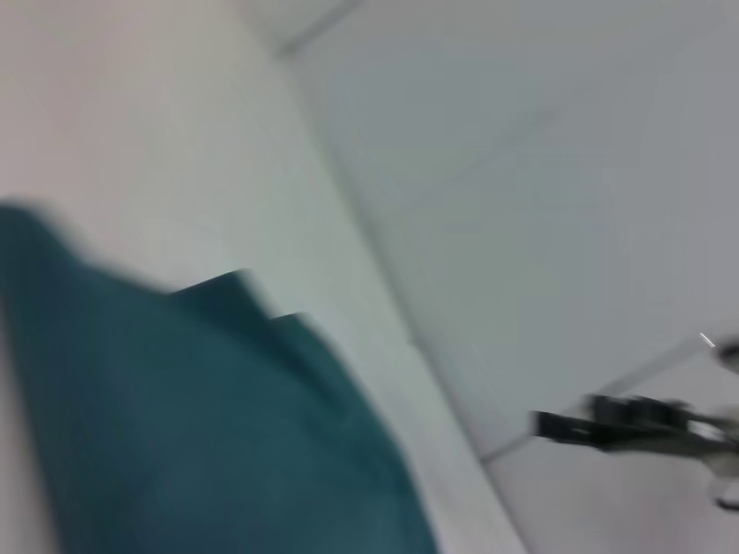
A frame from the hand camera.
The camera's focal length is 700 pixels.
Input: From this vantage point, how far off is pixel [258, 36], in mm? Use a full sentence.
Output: The camera is separated from pixel [258, 36] by 1154 millimetres.
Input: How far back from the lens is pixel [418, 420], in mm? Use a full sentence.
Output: The camera is separated from pixel [418, 420] by 799 millimetres.
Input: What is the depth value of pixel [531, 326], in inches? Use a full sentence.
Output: Measured from the camera, pixel [531, 326] is 36.7 inches away.
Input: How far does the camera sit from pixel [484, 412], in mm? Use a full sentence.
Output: The distance between the lens and pixel [484, 412] is 929 millimetres.
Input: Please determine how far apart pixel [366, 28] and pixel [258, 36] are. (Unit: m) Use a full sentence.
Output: The Euclidean distance from pixel [366, 28] to pixel [258, 36] measures 0.179 metres.
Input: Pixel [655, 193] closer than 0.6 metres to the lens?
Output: No
